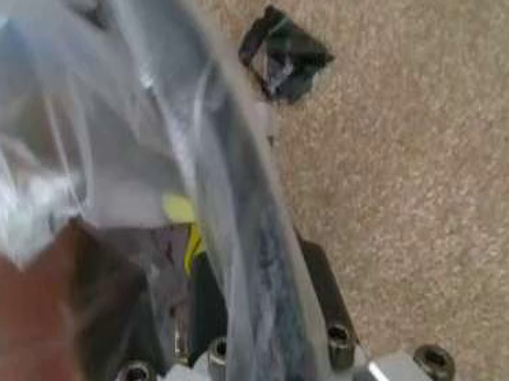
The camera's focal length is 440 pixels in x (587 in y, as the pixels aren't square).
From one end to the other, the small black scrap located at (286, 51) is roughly 6 centimetres.
